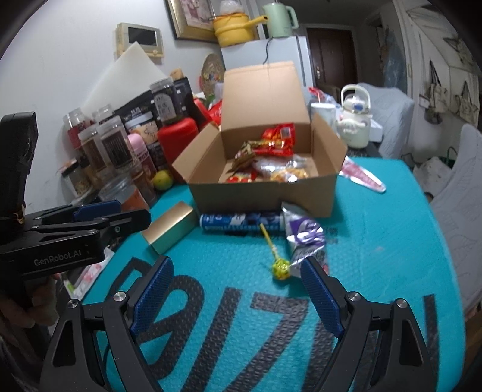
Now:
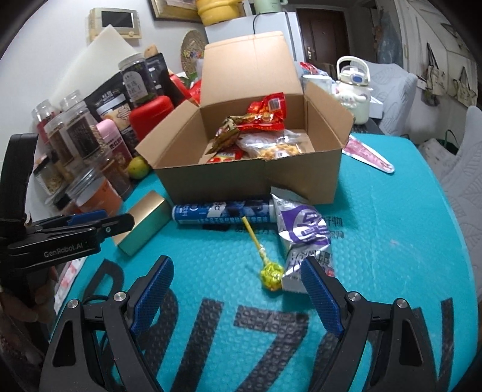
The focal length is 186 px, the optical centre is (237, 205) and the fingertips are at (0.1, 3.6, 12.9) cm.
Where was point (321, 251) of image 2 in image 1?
[318, 249]
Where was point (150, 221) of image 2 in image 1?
[179, 226]
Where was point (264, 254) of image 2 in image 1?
[275, 252]
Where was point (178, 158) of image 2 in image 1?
[204, 175]
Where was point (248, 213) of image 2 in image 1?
[263, 222]
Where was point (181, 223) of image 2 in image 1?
[206, 229]
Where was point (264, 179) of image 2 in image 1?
[276, 197]
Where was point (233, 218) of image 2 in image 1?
[251, 226]
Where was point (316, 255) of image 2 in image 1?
[314, 253]
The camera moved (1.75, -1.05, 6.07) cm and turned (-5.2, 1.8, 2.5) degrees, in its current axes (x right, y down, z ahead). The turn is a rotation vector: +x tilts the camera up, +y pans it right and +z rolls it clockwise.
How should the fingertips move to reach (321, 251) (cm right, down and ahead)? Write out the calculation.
Same point in image 1: (318, 249)
Lens distortion: small
Corrected for the turn = (318, 249) rotated by (5.2, -1.8, -2.5) degrees = (311, 228)
Disparity in y = 228 - 251 = -23 px
Pixels from centre = 228 - 205 = 23 px
Depth = (focal length * move down - pixels from centre * move ahead) / disparity = (186 * (-1.05) - 23 * 6.07) / (-23) = (-195.3 - 139.61) / (-23) = -334.91 / (-23) = 14.6 cm
Right of the camera ≈ 7.3 cm
Down from the camera ≈ 3.9 cm
Offset = (right, down, depth) - fingertips = (7.3, 3.9, 14.6) - (0.1, 3.6, 12.9) = (7.2, 0.3, 1.7) cm
Is that point where the fingertips would close? no
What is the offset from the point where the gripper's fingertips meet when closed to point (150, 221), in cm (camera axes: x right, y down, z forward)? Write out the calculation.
Same point in image 1: (179, 226)
Lens distortion: too large to triangulate
Depth ≈ 24.3 cm
Right of the camera ≈ -12.3 cm
Down from the camera ≈ 2.2 cm
Offset = (right, down, depth) - fingertips = (-12.3, 2.2, 24.3) - (0.1, 3.6, 12.9) = (-12.4, -1.4, 11.4) cm
Is that point where the fingertips would close? no
